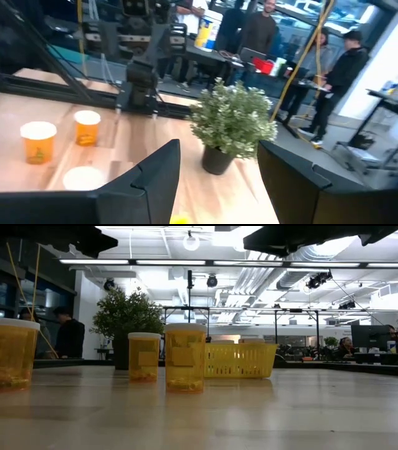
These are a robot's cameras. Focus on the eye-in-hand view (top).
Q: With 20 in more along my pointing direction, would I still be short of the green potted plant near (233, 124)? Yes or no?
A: No.
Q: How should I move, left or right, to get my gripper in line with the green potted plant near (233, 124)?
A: right
